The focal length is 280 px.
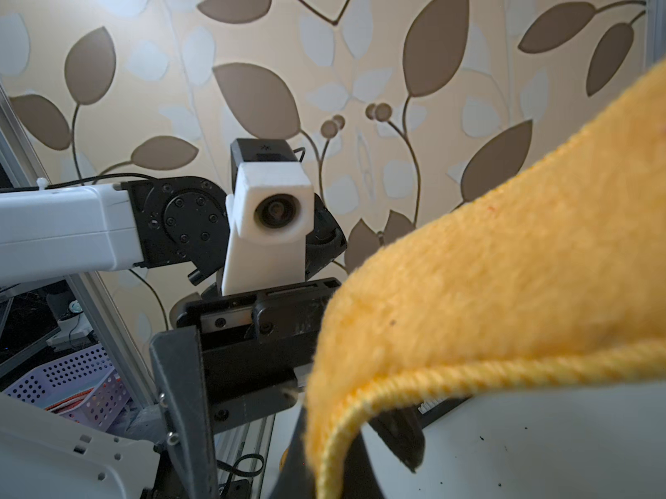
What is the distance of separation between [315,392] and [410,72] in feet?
1.606

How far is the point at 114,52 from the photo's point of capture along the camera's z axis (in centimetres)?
42.8

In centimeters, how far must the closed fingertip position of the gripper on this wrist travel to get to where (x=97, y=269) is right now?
19.9

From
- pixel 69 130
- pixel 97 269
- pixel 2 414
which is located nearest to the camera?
pixel 97 269

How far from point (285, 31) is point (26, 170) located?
489mm

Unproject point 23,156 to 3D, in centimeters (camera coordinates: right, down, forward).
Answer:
(-52.9, -14.7, 45.8)

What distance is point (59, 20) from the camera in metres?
0.415

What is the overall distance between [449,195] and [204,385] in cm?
48.0

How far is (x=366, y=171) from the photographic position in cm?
48.6

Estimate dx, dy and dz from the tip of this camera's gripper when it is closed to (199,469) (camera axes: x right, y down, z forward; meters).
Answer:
(-0.050, 0.031, 0.012)

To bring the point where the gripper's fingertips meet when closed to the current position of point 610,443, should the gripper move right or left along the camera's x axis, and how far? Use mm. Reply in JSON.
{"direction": "right", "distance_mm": 314}

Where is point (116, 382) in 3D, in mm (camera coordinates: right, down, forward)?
(-476, 272, 604)

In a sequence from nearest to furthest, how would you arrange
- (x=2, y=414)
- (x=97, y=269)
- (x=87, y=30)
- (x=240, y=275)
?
1. (x=240, y=275)
2. (x=97, y=269)
3. (x=2, y=414)
4. (x=87, y=30)

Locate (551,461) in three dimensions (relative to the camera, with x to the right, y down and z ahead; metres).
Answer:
(0.246, 0.224, 0.327)

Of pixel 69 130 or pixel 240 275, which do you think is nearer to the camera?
pixel 240 275

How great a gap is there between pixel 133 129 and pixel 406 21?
0.471 meters

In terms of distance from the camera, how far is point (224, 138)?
467mm

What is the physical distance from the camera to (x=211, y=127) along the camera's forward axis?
46.2cm

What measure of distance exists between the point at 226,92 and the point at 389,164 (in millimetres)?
292

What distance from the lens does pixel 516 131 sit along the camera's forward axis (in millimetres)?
472

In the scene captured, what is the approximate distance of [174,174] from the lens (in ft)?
1.584

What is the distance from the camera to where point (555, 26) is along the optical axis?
0.432 metres

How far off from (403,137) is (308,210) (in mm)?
389

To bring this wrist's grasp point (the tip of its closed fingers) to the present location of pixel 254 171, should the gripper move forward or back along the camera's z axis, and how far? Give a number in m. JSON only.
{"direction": "forward", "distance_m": 0.035}

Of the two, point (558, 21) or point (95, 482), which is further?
point (558, 21)

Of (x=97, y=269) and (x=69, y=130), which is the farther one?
(x=69, y=130)

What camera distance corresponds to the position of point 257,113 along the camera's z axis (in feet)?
1.499
